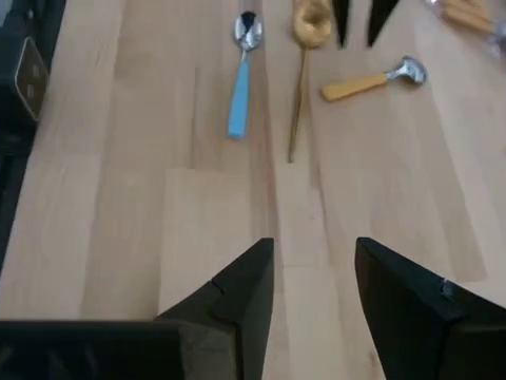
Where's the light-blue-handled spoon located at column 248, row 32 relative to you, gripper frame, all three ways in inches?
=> 1.9 left / 3.4 up / 11.6 forward
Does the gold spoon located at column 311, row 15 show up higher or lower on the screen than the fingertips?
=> Higher.
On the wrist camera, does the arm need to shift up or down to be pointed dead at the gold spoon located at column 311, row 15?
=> up
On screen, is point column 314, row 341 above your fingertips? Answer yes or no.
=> No.
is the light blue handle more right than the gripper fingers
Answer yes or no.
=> No.
